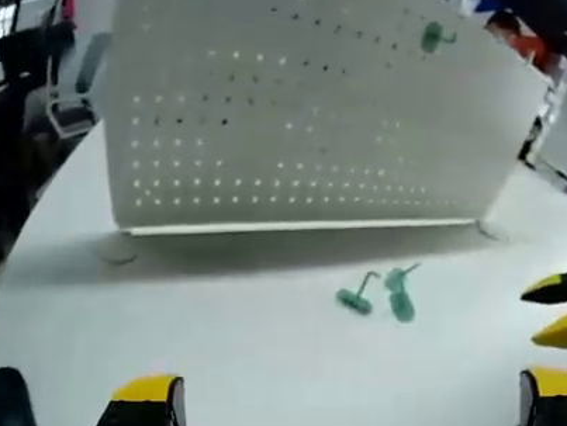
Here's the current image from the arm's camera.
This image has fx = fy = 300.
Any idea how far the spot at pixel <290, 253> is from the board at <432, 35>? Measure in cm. Around 35.1 centimetres.
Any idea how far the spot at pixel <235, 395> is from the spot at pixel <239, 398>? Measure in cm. Around 0.5 centimetres.
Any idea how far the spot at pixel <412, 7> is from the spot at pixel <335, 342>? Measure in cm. Around 40.5 centimetres.
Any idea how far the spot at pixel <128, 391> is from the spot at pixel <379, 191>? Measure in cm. Around 43.0 centimetres.
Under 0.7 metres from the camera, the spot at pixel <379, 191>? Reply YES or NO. YES.
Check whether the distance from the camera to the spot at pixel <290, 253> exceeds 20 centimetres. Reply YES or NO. YES.
